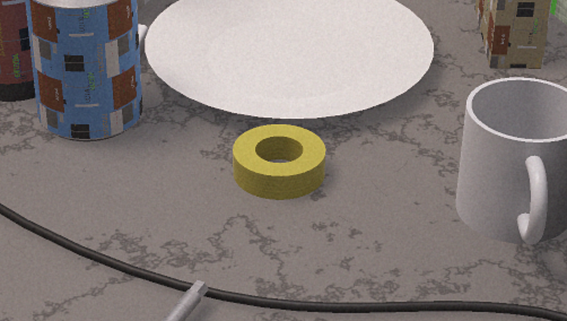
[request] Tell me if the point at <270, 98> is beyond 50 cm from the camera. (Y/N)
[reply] Y
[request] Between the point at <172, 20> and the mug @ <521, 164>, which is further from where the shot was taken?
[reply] point at <172, 20>
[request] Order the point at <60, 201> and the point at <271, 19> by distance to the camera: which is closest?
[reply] point at <60, 201>
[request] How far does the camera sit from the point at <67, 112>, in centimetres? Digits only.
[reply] 89.8
